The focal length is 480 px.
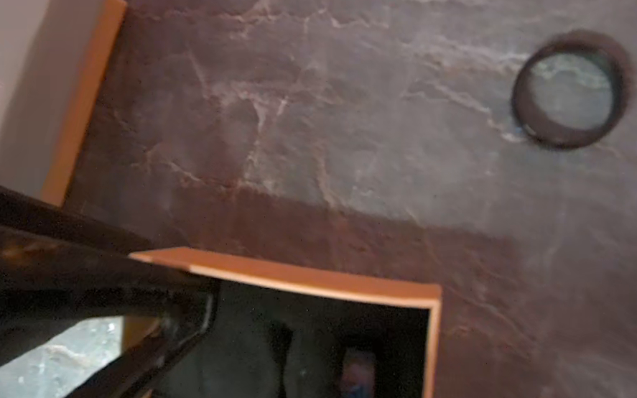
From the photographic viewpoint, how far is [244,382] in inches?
5.02

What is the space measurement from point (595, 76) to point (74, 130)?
14.6 cm

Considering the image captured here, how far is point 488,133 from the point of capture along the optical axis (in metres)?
0.124

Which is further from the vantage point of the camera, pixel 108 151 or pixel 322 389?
pixel 108 151

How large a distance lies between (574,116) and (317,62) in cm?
6.6

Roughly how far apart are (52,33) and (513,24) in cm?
12.0

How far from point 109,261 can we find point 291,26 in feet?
0.258

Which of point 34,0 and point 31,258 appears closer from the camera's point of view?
point 31,258

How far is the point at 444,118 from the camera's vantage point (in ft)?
0.415

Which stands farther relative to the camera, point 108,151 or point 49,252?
point 108,151

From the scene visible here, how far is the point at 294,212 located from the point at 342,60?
0.136 feet

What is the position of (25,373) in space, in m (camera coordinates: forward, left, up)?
(0.162, 0.102, -0.056)

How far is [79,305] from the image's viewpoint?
8.6cm

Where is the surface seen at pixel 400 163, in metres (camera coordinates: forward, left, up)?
(0.129, -0.021, 0.009)

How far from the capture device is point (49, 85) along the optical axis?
133 mm

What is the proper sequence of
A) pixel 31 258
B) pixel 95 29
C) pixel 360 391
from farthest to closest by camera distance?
pixel 95 29
pixel 360 391
pixel 31 258

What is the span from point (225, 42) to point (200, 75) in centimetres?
1.2

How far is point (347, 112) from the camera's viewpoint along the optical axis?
133 millimetres

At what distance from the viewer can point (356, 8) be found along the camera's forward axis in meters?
0.133

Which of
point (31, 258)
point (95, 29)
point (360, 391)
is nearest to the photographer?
point (31, 258)

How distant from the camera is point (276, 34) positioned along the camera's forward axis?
5.46 inches

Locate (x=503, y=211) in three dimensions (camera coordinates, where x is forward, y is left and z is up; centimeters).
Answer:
(12.2, -4.5, -0.3)

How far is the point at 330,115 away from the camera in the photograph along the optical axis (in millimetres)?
134
